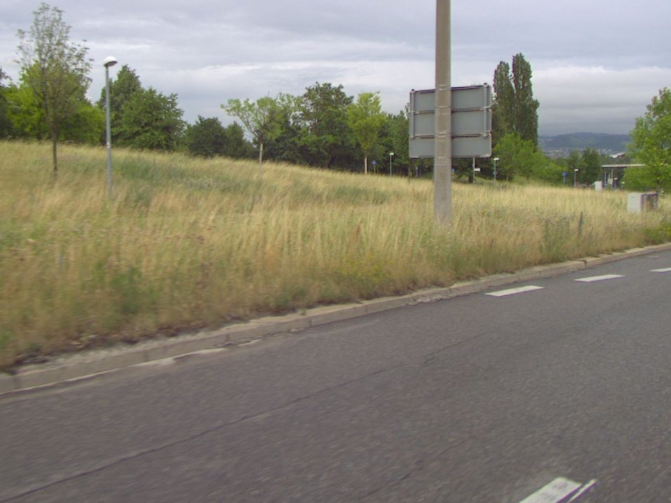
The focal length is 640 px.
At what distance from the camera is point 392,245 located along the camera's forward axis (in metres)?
11.2

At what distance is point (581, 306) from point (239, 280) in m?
4.85

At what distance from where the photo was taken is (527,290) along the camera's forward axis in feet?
34.9

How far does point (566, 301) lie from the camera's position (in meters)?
9.66

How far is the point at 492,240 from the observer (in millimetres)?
12194

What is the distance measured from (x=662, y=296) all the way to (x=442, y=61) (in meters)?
6.53

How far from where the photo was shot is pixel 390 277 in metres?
9.28

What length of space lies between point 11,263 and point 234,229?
4132 millimetres

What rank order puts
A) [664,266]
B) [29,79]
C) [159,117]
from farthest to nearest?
[159,117]
[29,79]
[664,266]

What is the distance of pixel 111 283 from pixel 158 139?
4423 cm

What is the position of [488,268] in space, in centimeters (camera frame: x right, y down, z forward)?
(263, 26, 1182)

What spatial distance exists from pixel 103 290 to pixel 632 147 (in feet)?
154

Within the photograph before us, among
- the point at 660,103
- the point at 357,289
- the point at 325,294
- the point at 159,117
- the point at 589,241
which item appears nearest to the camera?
the point at 325,294

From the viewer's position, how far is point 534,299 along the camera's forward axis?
984cm

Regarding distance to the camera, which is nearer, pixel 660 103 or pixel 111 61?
pixel 111 61

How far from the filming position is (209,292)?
703cm

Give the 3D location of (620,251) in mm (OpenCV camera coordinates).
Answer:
(6722, -39, 16647)

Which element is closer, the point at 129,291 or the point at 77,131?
the point at 129,291

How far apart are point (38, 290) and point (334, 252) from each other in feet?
15.8

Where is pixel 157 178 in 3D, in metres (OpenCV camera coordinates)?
(-6.54, -2.57, 22.68)

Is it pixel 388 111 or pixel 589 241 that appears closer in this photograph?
pixel 589 241

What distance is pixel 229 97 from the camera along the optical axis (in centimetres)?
2847

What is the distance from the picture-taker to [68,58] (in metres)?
18.1
